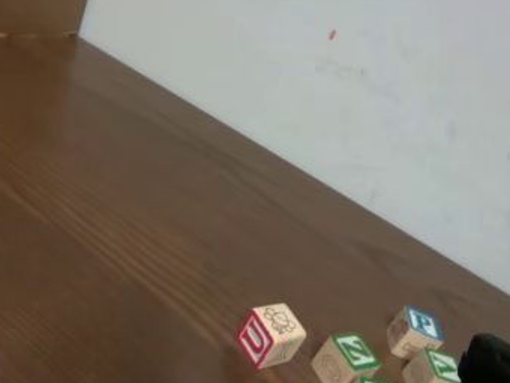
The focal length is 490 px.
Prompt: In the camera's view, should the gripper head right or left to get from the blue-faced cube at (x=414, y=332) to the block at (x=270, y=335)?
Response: Left

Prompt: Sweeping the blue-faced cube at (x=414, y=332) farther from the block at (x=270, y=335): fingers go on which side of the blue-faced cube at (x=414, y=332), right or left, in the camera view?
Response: Left

